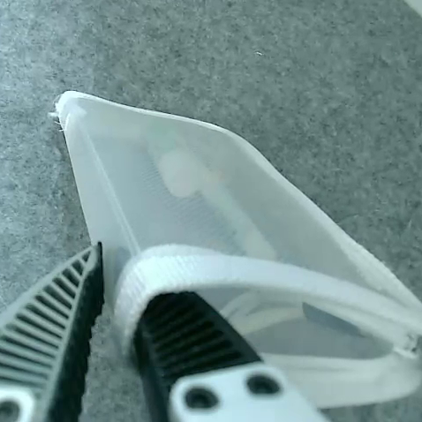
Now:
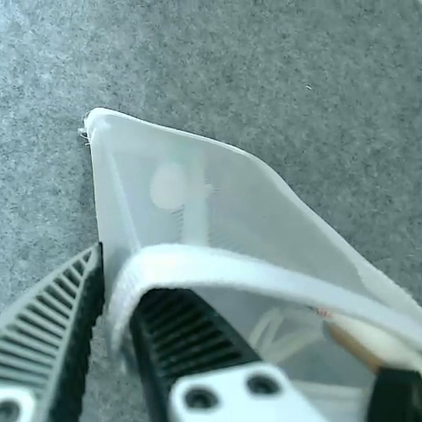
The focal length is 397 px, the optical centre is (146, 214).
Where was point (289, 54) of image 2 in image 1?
[236, 22]
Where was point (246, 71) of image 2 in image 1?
[195, 44]
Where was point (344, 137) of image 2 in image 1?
[300, 99]
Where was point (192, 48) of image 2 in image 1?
[137, 27]
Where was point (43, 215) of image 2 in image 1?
[2, 212]
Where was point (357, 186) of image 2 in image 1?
[317, 148]
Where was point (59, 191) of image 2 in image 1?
[16, 185]
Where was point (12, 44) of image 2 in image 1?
out of view
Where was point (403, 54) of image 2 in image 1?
[353, 9]
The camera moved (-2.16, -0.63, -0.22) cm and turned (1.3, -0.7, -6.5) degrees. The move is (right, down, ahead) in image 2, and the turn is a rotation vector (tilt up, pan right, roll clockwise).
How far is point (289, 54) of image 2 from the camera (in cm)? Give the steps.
Same point in image 1: (236, 22)
Lens distortion: small
Corrected for the turn = (236, 22) rotated by (-1.3, 0.7, 6.5) degrees = (261, 44)
Disparity in x = 261 − 289 = -28 px
Pixels from centre = 261 − 146 = 115 px
Depth = (focal length × move right − pixels from centre × move ahead) ÷ disparity = (397 × (-2.16) − 115 × (-0.22)) ÷ (-28) = (-857.52 − (-25.3)) ÷ (-28) = -832.22 ÷ (-28) = 29.7 cm
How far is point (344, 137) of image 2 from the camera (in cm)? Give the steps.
Same point in image 1: (300, 99)
Lens distortion: small
Corrected for the turn = (300, 99) rotated by (-1.3, 0.7, 6.5) degrees = (316, 127)
Disparity in x = 316 − 344 = -28 px
Pixels from centre = 316 − 146 = 170 px
Depth = (focal length × move right − pixels from centre × move ahead) ÷ disparity = (397 × (-2.16) − 170 × (-0.22)) ÷ (-28) = (-857.52 − (-37.4)) ÷ (-28) = -820.12 ÷ (-28) = 29.3 cm
